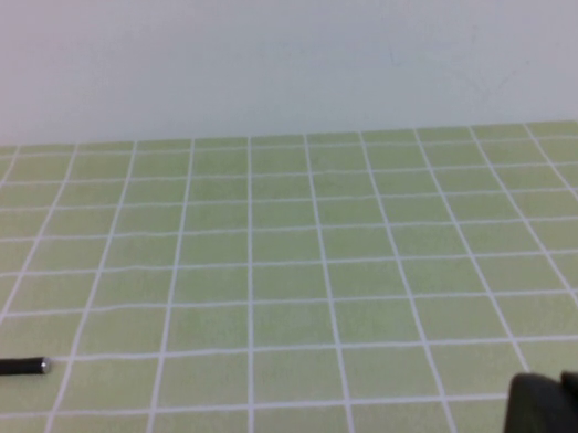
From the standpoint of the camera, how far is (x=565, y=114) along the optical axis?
1.897ft

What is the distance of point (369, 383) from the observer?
337 millimetres

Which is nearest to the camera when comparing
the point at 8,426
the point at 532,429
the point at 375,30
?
the point at 532,429

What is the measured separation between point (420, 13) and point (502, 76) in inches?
3.61

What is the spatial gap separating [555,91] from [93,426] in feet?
1.482

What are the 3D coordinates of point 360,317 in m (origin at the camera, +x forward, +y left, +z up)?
(0.379, -0.041, -0.058)

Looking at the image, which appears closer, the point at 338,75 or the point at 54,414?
the point at 54,414

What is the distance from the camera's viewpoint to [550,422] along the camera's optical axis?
0.095 meters

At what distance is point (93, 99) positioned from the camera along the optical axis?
0.545 m

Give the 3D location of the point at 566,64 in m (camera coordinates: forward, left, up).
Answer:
(0.552, -0.225, 0.123)

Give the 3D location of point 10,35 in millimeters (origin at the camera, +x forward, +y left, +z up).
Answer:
(510, 211, 137)

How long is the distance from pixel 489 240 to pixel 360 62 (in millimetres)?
185

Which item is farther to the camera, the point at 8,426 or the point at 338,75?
the point at 338,75

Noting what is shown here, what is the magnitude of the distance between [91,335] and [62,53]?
255mm

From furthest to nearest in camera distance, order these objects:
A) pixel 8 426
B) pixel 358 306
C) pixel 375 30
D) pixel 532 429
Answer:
pixel 375 30 > pixel 358 306 > pixel 8 426 > pixel 532 429

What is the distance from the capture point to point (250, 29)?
1.698ft

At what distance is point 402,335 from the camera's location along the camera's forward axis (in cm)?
36.7

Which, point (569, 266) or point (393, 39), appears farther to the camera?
point (393, 39)

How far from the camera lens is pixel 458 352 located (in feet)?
1.166

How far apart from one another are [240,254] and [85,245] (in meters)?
0.103

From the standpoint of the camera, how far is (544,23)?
53.0 cm

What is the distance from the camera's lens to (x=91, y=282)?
40.5 centimetres

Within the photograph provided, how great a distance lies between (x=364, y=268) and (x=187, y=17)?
0.241 m
